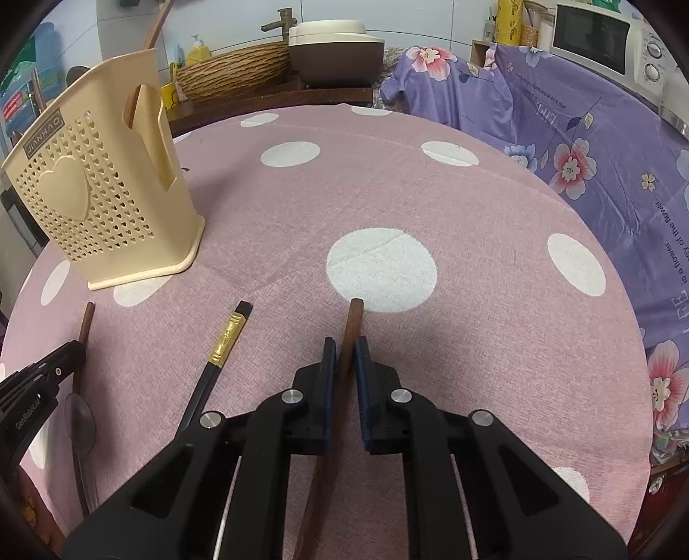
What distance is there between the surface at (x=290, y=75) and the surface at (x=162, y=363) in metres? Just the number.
0.83
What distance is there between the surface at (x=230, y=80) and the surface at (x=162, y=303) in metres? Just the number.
0.66
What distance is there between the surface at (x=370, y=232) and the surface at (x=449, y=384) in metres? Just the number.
0.11
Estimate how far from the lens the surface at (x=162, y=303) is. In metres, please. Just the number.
0.15
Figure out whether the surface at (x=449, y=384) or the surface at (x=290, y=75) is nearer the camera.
surface at (x=449, y=384)
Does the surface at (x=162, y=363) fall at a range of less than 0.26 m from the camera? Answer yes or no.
Yes
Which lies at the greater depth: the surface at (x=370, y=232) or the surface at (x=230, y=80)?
surface at (x=230, y=80)
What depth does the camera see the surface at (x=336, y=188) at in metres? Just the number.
0.22
